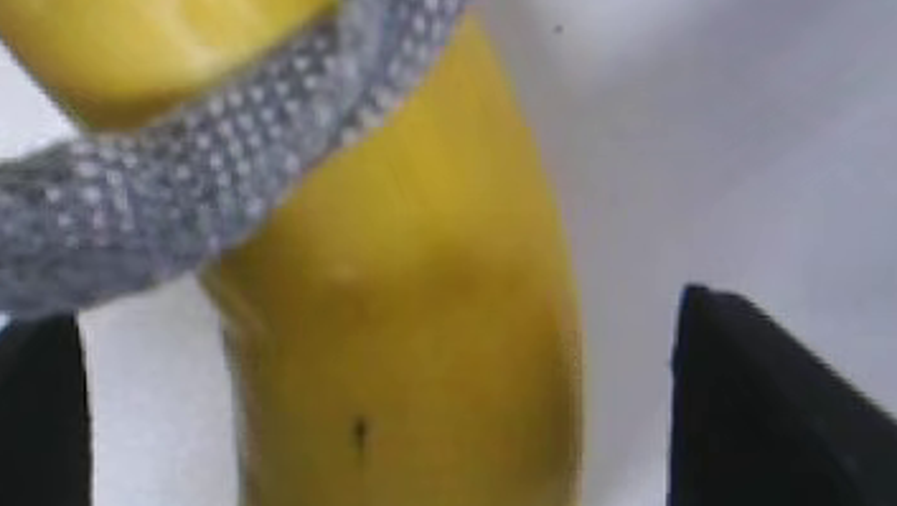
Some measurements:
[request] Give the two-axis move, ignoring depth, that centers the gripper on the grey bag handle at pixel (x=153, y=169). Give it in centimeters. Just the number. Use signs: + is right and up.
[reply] [-1.9, 2.6]
